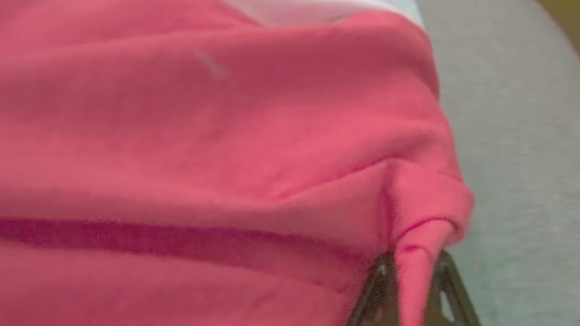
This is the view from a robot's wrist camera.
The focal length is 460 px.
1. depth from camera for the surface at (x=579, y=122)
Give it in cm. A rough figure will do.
20 centimetres
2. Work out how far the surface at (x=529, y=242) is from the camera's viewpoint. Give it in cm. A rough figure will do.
15 centimetres
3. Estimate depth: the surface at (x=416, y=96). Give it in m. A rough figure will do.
0.16 metres
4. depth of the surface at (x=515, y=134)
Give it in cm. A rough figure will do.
18 centimetres
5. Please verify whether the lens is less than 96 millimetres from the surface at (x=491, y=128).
no
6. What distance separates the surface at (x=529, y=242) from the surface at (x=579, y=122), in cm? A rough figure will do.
9 centimetres
